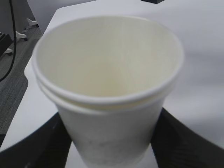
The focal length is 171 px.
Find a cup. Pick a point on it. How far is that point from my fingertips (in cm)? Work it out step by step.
Where the fingertips would meet: pixel (111, 113), depth ≈ 12.1 cm
Cup: pixel (108, 105), depth ≈ 6.2 cm
Forward = object depth − fingertip depth = 6.2 − 12.1 = -5.9 cm
Right of the fingertips ≈ 0.0 cm
Down from the fingertips ≈ -1.6 cm
Total distance = √(forward² + right² + down²) = √((-5.9)² + 0.0² + (-1.6)²) = 6.1 cm
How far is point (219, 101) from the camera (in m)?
0.22
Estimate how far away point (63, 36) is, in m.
0.10
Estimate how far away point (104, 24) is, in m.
0.11
